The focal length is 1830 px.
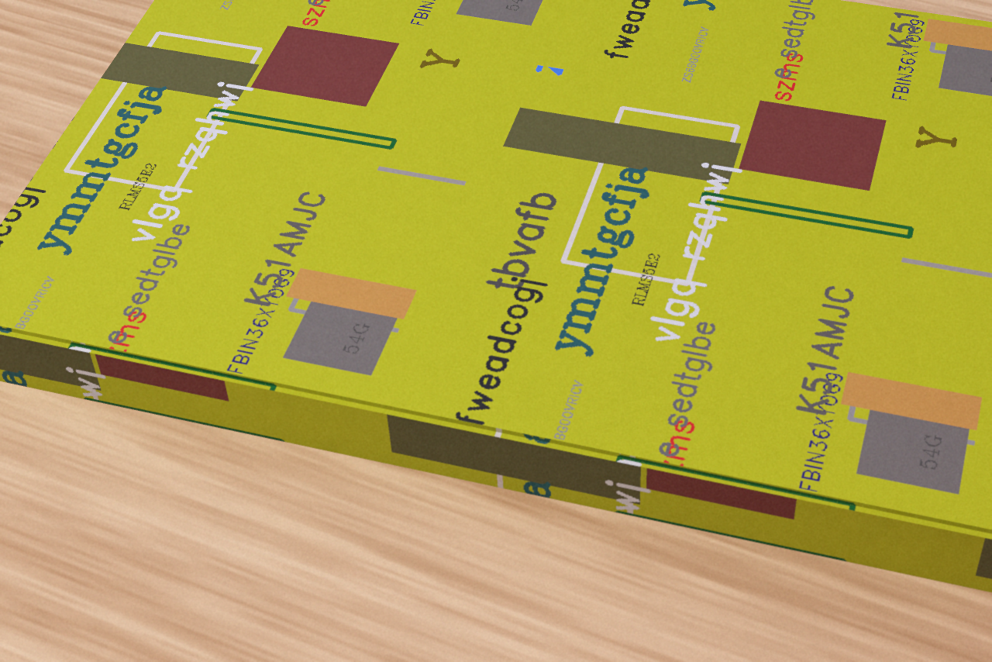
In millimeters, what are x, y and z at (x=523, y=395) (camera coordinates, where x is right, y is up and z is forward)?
(4, -11, 297)

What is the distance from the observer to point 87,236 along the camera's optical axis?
327 mm

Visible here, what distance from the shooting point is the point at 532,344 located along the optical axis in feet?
1.00

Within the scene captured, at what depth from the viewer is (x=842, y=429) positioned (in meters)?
0.29

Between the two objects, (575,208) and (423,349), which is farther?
(575,208)

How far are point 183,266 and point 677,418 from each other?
92 mm

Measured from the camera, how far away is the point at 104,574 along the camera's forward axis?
29.4 centimetres

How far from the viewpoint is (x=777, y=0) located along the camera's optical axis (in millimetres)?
365

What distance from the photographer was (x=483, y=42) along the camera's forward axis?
1.181 feet

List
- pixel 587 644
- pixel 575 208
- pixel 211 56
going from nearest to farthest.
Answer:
pixel 587 644, pixel 575 208, pixel 211 56

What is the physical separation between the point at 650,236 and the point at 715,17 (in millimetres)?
64

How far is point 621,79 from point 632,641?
0.388 ft

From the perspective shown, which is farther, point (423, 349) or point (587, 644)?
point (423, 349)

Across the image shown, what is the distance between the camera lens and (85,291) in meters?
0.32

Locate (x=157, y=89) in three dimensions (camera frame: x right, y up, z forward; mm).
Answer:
(-65, 47, 354)

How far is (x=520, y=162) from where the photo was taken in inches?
13.22

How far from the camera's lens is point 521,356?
0.30 m

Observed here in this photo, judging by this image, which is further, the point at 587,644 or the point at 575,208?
the point at 575,208

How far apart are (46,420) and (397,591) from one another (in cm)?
7.3

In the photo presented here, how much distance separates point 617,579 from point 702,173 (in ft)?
0.27

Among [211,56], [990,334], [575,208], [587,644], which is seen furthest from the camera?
[211,56]

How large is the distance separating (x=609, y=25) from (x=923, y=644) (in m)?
0.14

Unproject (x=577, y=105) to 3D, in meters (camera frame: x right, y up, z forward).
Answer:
(0.015, 0.043, 0.346)
